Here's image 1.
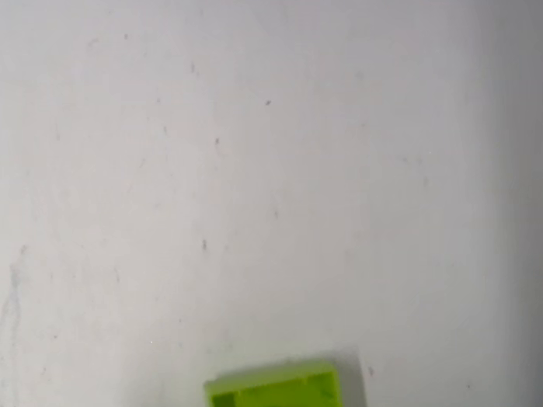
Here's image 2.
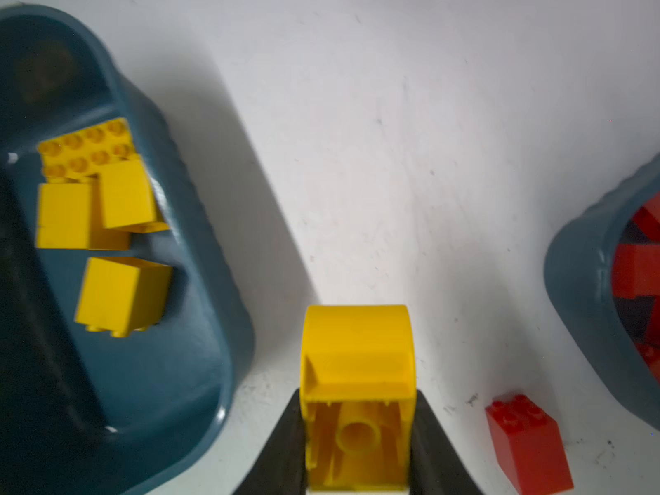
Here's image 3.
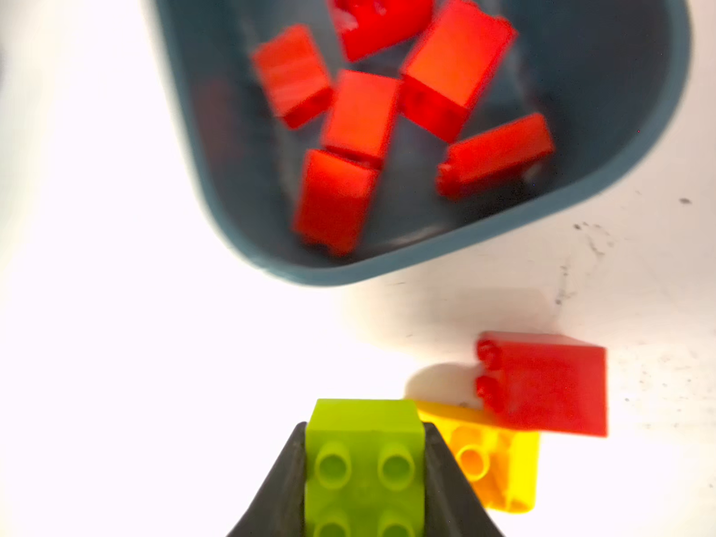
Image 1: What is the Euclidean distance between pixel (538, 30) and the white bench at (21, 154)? ~13.3 centimeters.
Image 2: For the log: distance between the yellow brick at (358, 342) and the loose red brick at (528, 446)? ~16.6 centimeters.
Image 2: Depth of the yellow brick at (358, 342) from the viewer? ~7.3 centimeters.
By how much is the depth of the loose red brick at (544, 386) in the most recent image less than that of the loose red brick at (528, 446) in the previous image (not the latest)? 4.0 centimeters.
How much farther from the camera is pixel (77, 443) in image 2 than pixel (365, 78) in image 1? 5.5 centimeters.
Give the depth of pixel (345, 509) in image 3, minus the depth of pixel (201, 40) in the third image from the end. -6.7 centimeters.
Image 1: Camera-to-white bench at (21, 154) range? ~12.4 centimeters.
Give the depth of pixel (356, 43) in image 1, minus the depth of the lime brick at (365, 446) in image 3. 7.7 centimeters.
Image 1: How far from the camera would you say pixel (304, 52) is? ~14.5 centimeters.
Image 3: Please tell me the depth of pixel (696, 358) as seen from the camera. ~13.6 centimeters.
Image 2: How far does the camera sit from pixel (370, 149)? ~20.3 centimeters.
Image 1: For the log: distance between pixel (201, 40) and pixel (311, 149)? ~3.8 centimeters.
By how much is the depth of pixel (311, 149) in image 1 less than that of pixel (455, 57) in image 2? 5.5 centimeters.
